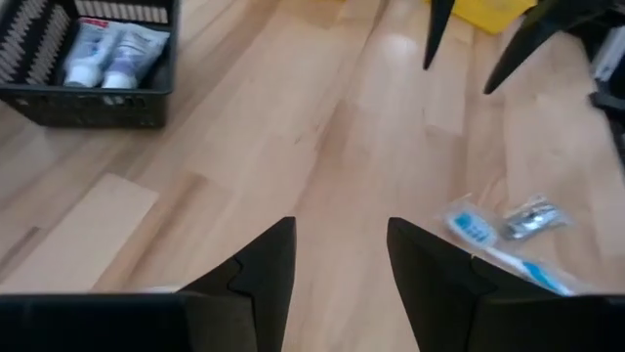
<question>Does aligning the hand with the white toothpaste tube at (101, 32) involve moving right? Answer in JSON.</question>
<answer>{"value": false}</answer>
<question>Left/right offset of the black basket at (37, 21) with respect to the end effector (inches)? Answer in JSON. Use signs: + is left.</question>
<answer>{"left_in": 8.9}</answer>
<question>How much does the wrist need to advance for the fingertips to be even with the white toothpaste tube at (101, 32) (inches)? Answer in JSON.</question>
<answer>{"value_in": 8.1}</answer>
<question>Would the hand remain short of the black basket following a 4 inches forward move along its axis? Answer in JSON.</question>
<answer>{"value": true}</answer>
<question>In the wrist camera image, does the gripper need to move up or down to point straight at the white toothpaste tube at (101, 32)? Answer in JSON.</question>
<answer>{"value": "up"}</answer>
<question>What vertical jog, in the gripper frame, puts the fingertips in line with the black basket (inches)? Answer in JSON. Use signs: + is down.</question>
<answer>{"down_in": -3.4}</answer>
